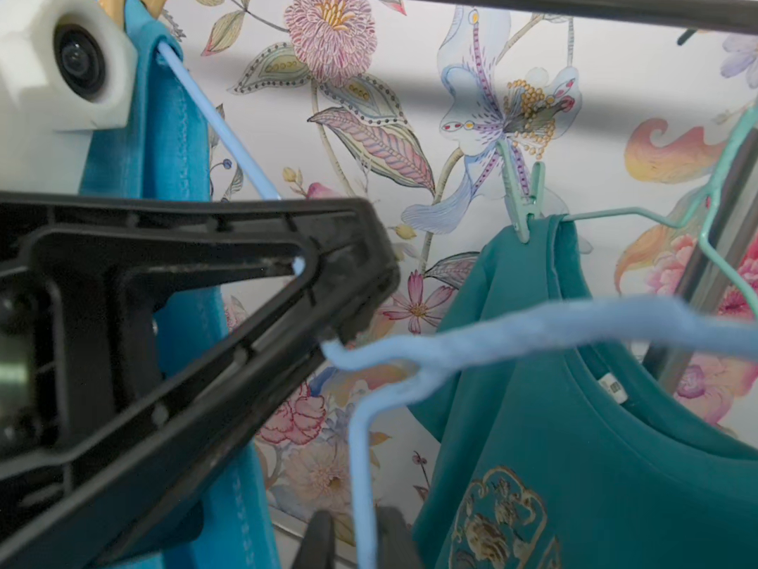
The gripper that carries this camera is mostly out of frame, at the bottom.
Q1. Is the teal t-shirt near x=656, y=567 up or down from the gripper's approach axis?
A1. Down

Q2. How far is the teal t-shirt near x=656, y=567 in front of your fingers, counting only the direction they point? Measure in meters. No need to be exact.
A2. Roughly 0.07 meters

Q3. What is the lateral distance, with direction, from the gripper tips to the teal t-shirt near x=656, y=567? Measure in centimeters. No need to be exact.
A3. 13 centimeters right

